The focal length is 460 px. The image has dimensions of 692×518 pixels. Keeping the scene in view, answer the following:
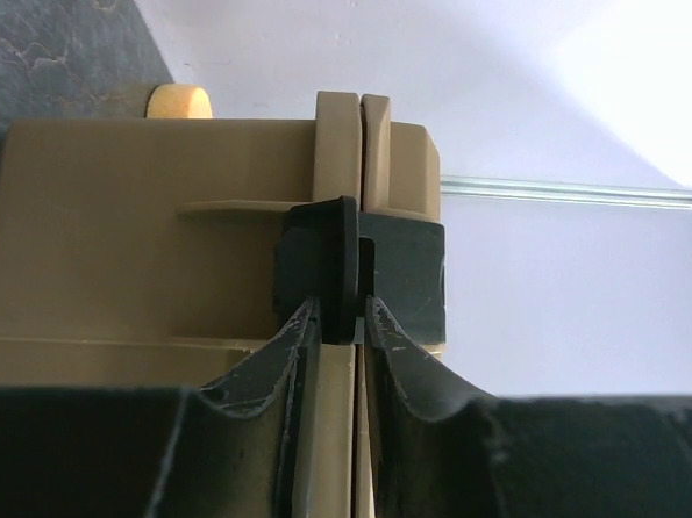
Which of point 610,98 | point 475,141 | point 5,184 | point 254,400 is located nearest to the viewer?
point 254,400

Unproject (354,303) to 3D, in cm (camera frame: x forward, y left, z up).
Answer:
(15.6, -0.3, -1.5)

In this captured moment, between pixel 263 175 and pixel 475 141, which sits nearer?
pixel 263 175

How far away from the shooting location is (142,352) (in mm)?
202

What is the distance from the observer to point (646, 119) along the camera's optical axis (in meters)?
0.625

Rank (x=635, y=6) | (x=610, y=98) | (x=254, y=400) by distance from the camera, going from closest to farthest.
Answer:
(x=254, y=400) < (x=635, y=6) < (x=610, y=98)

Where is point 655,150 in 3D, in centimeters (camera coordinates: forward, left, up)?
(72.5, -50.0, 17.6)

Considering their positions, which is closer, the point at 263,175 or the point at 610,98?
the point at 263,175

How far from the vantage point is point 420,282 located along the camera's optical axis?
0.179 m

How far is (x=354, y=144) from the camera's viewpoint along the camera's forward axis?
202 mm

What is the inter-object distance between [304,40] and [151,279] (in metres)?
0.359

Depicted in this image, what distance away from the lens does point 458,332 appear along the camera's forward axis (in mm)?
798

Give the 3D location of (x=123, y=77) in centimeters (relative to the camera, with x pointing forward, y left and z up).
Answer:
(36.1, 17.8, 14.6)

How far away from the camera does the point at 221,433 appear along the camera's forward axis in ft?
0.134

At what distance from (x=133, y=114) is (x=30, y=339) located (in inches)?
9.61

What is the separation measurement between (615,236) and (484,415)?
0.959 meters

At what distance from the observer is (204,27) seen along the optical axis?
453 millimetres

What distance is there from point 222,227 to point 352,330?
90mm

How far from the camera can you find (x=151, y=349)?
7.96 inches

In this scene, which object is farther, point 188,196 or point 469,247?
point 469,247

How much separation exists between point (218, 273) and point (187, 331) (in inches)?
1.14

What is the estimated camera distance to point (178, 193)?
0.215m

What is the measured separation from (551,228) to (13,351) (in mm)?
841
